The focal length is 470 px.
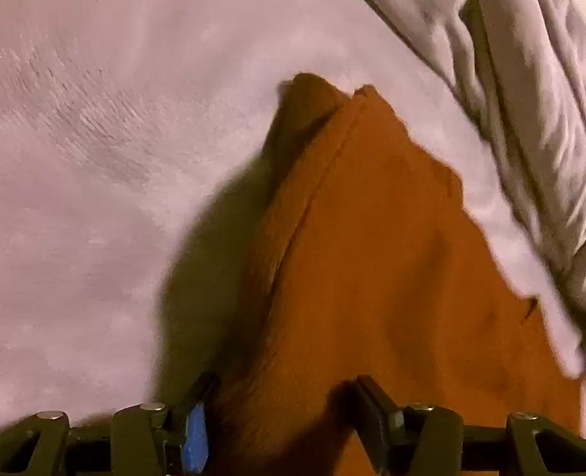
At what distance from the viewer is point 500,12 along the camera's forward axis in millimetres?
419

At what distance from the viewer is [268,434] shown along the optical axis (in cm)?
12.9

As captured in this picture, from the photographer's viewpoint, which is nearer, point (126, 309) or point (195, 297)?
point (126, 309)

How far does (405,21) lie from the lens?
1.364 ft

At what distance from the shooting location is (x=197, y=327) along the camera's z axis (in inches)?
6.08

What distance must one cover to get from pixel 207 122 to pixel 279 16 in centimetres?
11.8

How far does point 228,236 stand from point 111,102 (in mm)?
67

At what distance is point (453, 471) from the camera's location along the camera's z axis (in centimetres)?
7.1

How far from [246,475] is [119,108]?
0.428ft

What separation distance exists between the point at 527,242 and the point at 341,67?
37.2cm

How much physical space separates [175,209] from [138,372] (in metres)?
0.060

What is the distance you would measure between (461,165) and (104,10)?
345 mm

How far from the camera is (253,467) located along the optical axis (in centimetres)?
12.6

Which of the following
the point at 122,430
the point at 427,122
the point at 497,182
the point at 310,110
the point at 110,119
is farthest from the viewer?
the point at 497,182

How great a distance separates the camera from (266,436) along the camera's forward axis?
0.129 meters

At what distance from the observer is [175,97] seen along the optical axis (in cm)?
18.0

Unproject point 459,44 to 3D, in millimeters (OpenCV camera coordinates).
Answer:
(172, -203, 439)

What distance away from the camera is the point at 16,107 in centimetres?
12.4

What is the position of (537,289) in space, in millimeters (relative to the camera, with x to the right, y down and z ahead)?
(297, 58, 514)

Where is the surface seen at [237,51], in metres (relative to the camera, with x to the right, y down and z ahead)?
(-0.027, -0.094, 0.222)

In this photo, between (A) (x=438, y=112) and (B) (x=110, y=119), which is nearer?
(B) (x=110, y=119)

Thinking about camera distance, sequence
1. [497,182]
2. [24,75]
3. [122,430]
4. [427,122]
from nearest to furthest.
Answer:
1. [122,430]
2. [24,75]
3. [427,122]
4. [497,182]

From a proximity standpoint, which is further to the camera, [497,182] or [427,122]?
[497,182]
